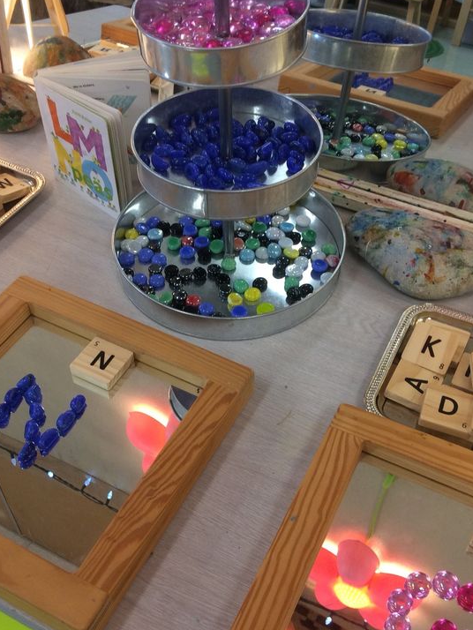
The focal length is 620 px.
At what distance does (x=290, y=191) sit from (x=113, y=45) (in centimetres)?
79

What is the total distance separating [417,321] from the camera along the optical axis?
2.52ft

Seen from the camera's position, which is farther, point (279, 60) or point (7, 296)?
point (7, 296)

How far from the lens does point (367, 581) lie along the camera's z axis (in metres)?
0.56

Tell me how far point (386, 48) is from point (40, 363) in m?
0.66

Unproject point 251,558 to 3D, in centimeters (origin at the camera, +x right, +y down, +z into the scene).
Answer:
(1, 23, 57)

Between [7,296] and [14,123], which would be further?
[14,123]

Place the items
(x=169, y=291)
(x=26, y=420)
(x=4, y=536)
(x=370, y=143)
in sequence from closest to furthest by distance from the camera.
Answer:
(x=4, y=536), (x=26, y=420), (x=169, y=291), (x=370, y=143)

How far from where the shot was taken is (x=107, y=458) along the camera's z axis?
0.62 metres

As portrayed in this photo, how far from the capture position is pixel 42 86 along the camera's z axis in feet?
2.84

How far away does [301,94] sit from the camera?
3.79ft

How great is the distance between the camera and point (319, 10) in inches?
42.2

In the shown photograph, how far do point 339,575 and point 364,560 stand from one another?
0.10 feet

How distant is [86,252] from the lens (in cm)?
88

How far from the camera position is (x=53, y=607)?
498 millimetres

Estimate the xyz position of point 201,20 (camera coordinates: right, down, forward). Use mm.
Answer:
(-38, -316, 681)

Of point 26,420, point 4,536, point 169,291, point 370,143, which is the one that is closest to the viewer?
point 4,536

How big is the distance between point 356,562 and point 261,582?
0.34 feet

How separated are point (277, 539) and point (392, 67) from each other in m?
0.72

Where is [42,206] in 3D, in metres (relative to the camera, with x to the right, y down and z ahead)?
(-0.30, -0.17, 0.96)

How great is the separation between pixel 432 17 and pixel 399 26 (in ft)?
7.27

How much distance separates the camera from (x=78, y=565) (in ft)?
1.74

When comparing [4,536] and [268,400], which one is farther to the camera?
[268,400]
